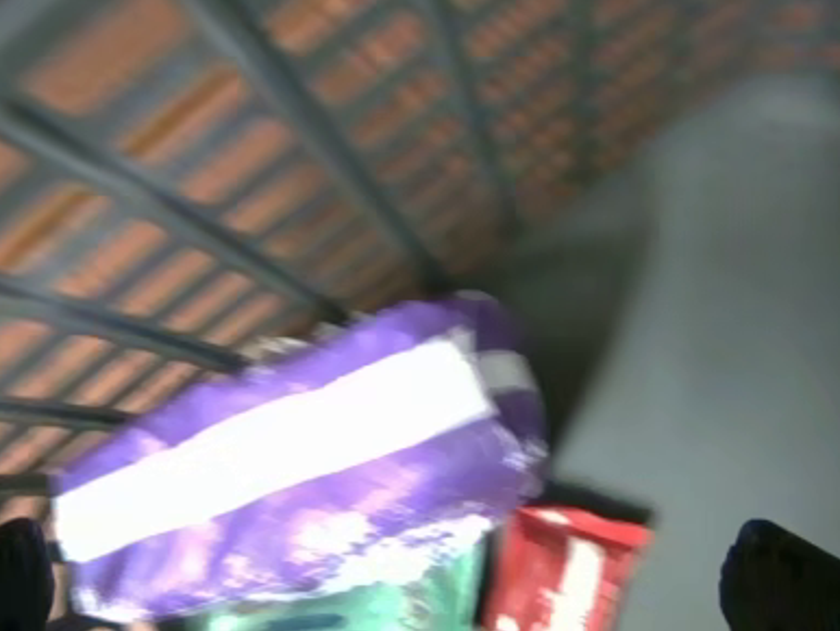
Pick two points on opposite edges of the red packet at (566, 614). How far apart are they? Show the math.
Physical size: about 4.7 cm
Endpoints: (490, 594), (612, 626)
Apparent size = sqrt((612 - 490)^2 + (626 - 594)^2) = 126 px
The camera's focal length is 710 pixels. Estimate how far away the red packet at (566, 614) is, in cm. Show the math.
Depth = focal length * physical size / apparent size = 710 * 4.7 / 126 = 26.5 cm
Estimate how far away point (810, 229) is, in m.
0.278
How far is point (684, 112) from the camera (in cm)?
28.6
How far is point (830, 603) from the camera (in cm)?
7.4
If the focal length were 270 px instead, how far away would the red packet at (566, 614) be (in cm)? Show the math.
Depth = focal length * physical size / apparent size = 270 * 4.7 / 126 = 10.1 cm
